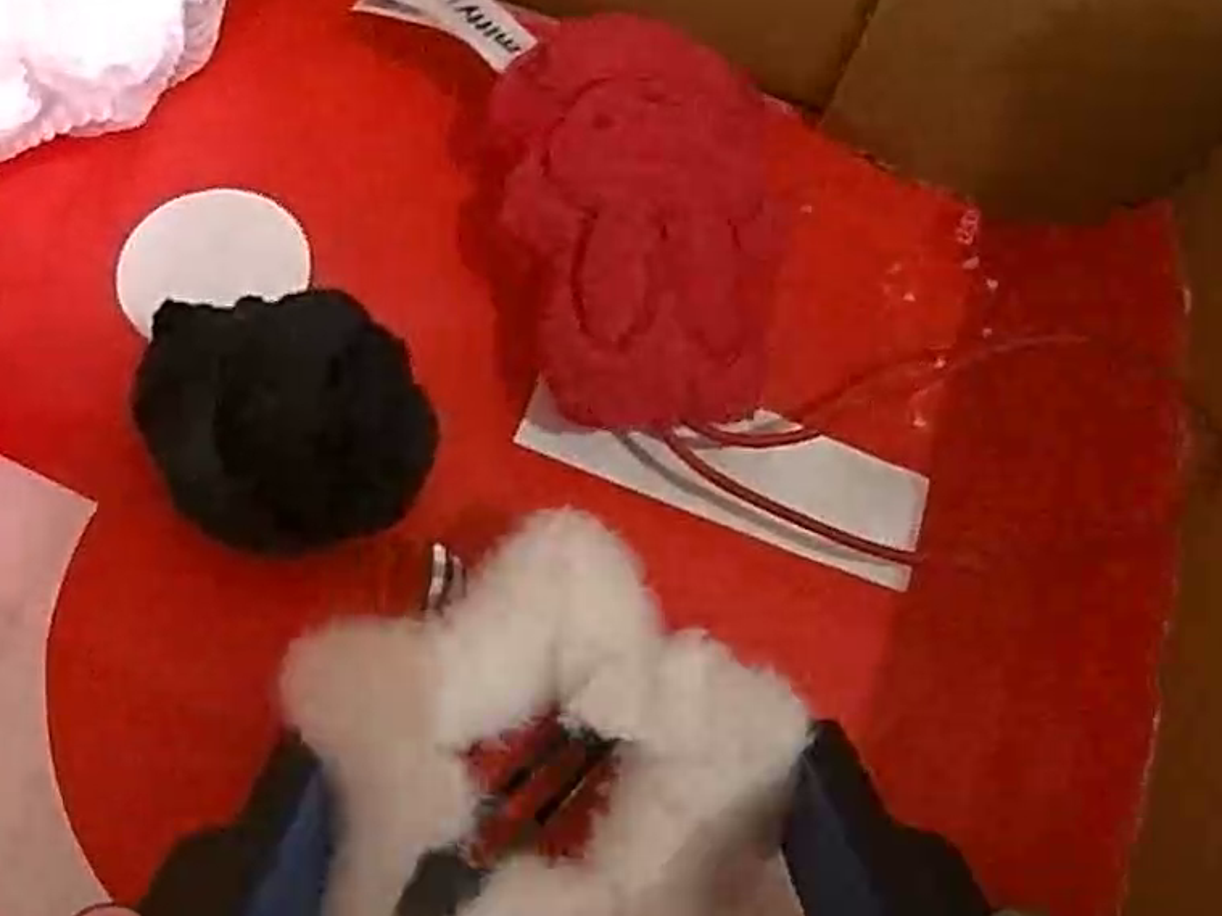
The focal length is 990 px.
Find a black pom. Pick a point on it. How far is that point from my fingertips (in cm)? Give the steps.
Where the fingertips would meet: at (571, 765), depth ≈ 12.9 cm
Black pom: at (287, 417), depth ≈ 11.4 cm
Forward = object depth − fingertip depth = 11.4 − 12.9 = -1.5 cm
Right of the fingertips ≈ -3.4 cm
Down from the fingertips ≈ -4.5 cm
Distance = √(forward² + right² + down²) = √((-1.5)² + (-3.4)² + (-4.5)²) = 5.8 cm
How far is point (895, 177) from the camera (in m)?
0.175
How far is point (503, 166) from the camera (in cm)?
14.4
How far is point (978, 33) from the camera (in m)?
0.142
